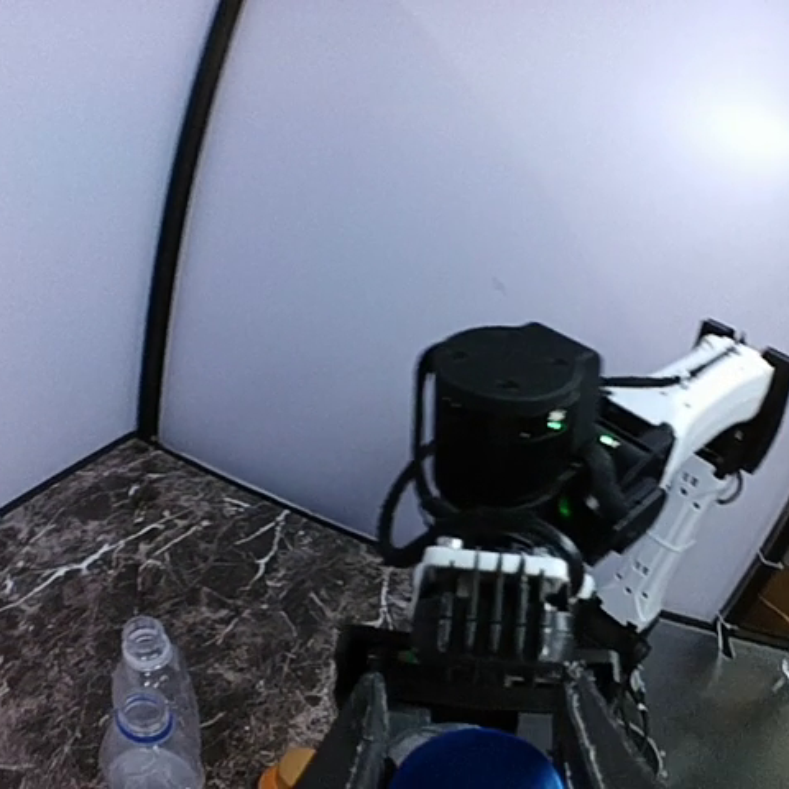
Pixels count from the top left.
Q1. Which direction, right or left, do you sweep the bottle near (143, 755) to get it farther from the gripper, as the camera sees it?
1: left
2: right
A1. 1

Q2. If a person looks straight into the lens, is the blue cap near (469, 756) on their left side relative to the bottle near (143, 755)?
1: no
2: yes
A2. 2

